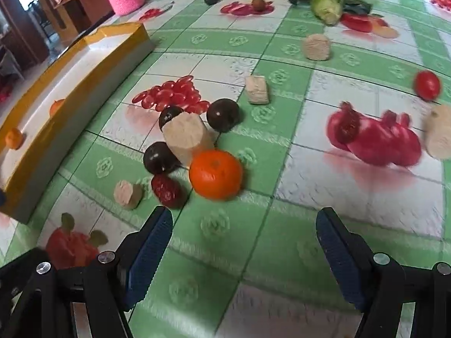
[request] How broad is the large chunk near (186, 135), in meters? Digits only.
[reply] 0.030
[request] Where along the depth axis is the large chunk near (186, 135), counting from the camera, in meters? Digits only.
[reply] 0.161
